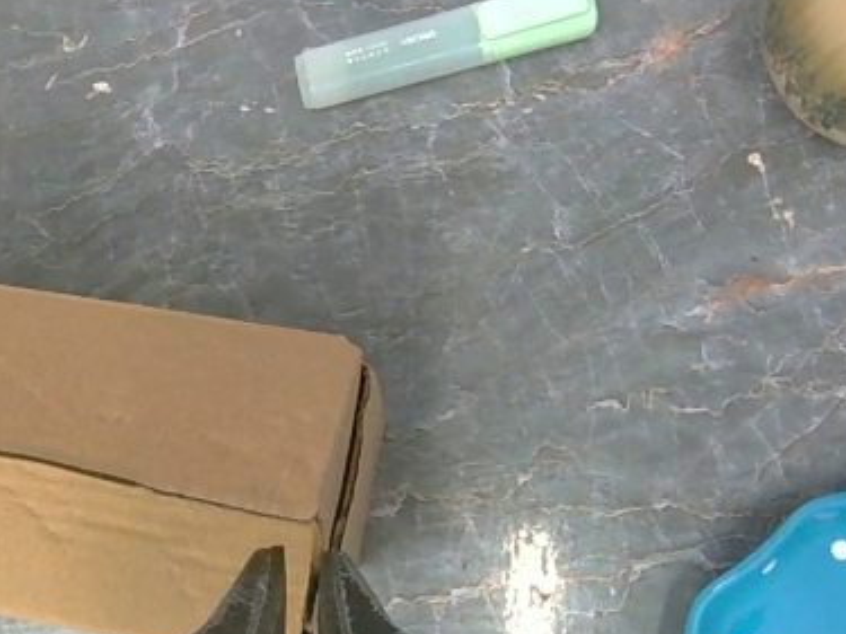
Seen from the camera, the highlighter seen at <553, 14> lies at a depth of 33.3 cm.
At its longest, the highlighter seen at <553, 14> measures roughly 11.6 cm.
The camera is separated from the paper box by 17.0 cm.
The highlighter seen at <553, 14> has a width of 2.2 cm.
